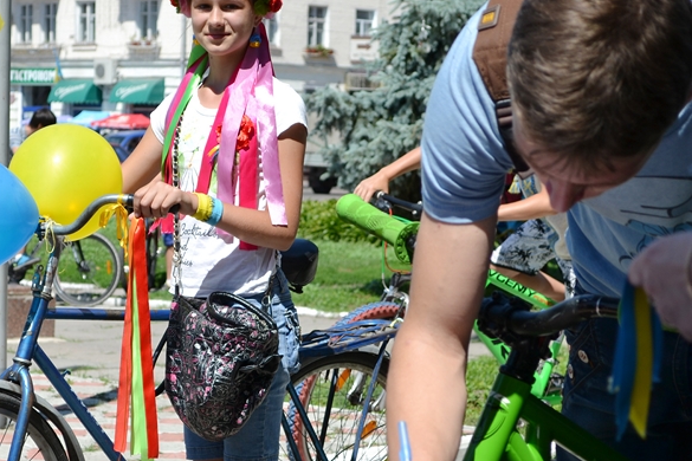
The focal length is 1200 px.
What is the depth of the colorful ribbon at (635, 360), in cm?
138.1
